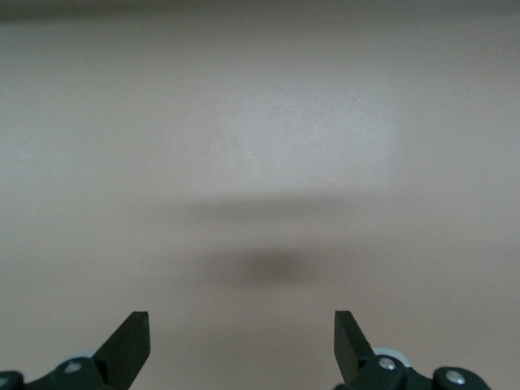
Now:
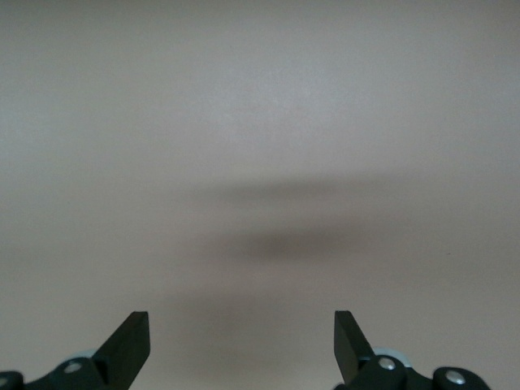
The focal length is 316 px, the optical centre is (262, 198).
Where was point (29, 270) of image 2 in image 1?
hidden
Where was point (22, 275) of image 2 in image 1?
hidden
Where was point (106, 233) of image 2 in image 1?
[202, 323]
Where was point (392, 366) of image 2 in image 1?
on the gripper
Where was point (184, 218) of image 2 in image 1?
[292, 308]
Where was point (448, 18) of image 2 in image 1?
out of view
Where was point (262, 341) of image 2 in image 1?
out of view
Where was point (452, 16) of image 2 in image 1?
out of view
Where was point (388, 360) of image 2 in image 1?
on the gripper
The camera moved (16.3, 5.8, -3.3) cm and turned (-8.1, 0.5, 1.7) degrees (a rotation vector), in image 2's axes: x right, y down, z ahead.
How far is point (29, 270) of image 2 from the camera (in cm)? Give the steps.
Match in image 1: hidden, so can't triangulate
Depth ≈ 51.1 cm
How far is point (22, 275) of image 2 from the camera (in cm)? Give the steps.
Match in image 1: hidden, so can't triangulate
Depth ≈ 51.4 cm
